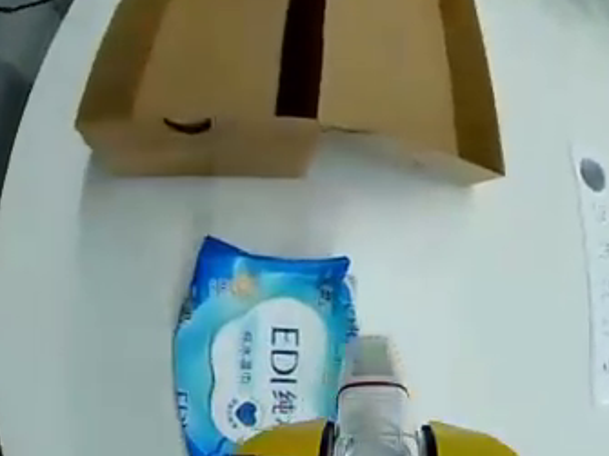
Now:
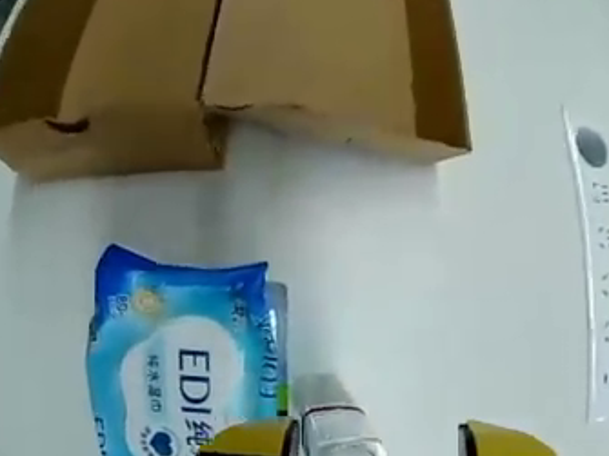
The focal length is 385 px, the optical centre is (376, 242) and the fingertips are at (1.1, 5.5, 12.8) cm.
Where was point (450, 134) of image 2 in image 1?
[487, 160]
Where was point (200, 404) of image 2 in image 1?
[288, 375]
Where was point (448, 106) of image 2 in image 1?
[485, 137]
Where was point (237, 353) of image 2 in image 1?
[323, 331]
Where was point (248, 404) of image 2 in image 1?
[330, 376]
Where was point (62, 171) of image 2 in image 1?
[148, 167]
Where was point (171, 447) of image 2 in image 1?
[256, 417]
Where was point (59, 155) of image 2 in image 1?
[150, 152]
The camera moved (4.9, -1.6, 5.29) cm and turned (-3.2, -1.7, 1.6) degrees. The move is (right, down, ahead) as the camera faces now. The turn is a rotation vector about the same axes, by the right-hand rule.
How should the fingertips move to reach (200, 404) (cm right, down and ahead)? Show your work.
Match in image 1: (288, 375)
Lens distortion: too large to triangulate
Estimated depth ≈ 18.1 cm
Right of the camera ≈ -9.6 cm
Down from the camera ≈ 8.8 cm
Offset = (right, down, depth) - fingertips = (-9.6, 8.8, 18.1) - (1.1, 5.5, 12.8) = (-10.7, 3.3, 5.3) cm
Between the fingers? no
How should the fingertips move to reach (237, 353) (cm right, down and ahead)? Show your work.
Match in image 1: (323, 331)
Lens distortion: too large to triangulate
Estimated depth ≈ 19.1 cm
Right of the camera ≈ -7.5 cm
Down from the camera ≈ 5.9 cm
Offset = (right, down, depth) - fingertips = (-7.5, 5.9, 19.1) - (1.1, 5.5, 12.8) = (-8.6, 0.4, 6.3) cm
Between the fingers? no
